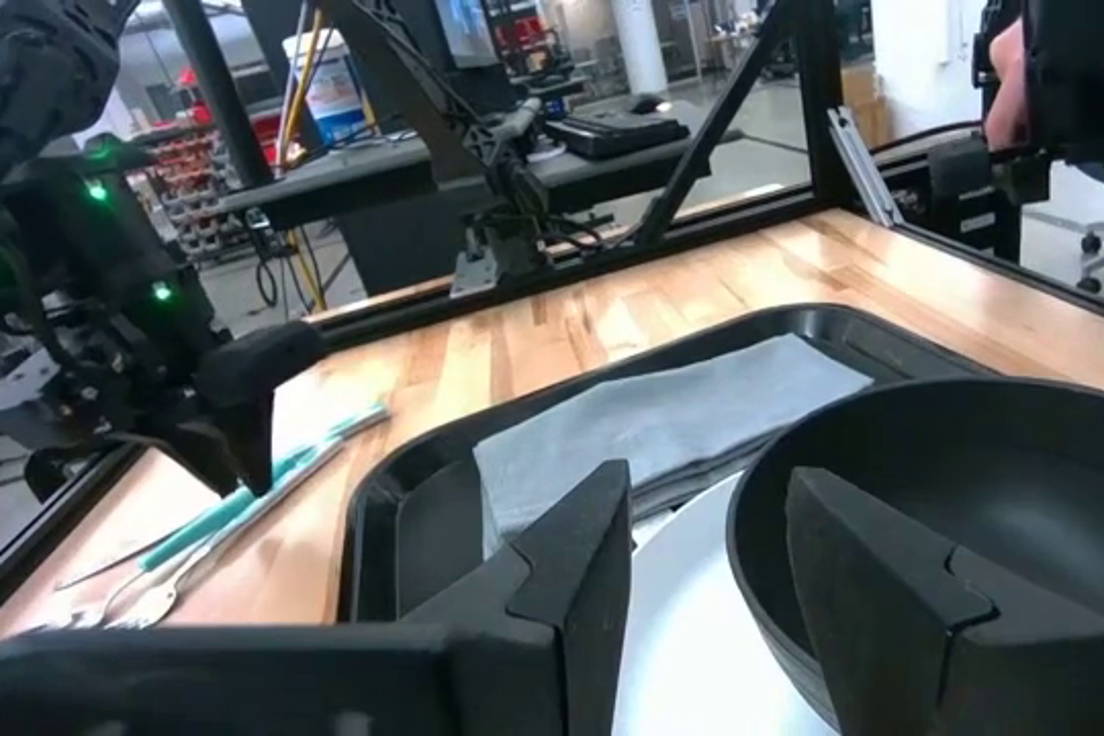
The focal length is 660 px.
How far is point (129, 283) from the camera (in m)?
0.35
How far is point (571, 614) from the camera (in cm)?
6.1
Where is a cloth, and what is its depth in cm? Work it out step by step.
Position in the image: (681, 420)
Endpoints: (484, 485), (871, 381)
Apparent span = sqrt((871 - 484)^2 + (485 - 381)^2) = 401 px
True span ≈ 23.7 cm
Depth = focal length * true span / apparent span = 660 * 23.7 / 401 = 39.0 cm
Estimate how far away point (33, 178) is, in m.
0.32
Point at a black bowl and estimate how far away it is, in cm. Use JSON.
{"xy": [1090, 491], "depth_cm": 23.0}
